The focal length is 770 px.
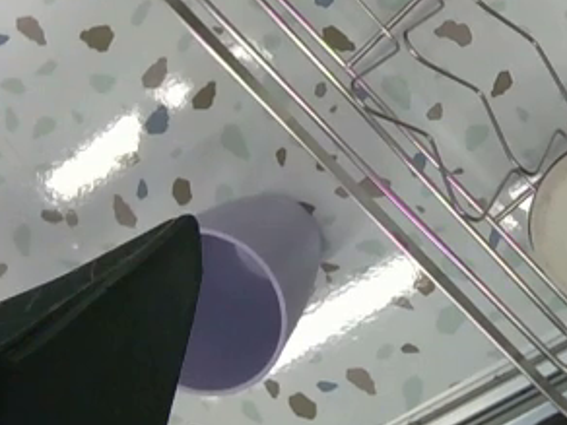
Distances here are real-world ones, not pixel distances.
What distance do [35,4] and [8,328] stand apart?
0.388 meters

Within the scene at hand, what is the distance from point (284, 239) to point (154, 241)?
0.777 ft

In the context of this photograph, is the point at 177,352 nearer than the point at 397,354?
Yes

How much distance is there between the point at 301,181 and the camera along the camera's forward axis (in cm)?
43.1

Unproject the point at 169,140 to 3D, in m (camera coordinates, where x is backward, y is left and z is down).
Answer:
(-0.449, 0.063, -0.041)

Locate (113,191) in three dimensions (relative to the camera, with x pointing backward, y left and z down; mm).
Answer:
(-468, 96, -13)

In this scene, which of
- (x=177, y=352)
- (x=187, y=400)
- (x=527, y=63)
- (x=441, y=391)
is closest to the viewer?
(x=177, y=352)

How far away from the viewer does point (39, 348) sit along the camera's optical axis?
99mm

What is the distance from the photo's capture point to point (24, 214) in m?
0.491

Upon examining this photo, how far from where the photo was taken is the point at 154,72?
0.440m

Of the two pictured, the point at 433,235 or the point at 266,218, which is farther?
the point at 433,235

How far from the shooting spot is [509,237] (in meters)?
0.400

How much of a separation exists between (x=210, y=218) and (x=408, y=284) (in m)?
0.130

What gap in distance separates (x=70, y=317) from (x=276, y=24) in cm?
32.7

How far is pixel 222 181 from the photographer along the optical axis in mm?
446

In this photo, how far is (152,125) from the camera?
44.9 centimetres

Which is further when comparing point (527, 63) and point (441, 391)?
point (441, 391)

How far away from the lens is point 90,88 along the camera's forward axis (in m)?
0.455

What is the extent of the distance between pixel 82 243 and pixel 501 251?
0.247m

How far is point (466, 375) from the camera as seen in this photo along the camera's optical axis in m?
0.432

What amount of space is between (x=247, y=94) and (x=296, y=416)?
194mm

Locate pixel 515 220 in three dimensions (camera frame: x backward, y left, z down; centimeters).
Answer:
(-40.0, -12.4, 0.5)

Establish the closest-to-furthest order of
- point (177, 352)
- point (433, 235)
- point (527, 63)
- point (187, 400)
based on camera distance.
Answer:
1. point (177, 352)
2. point (527, 63)
3. point (433, 235)
4. point (187, 400)
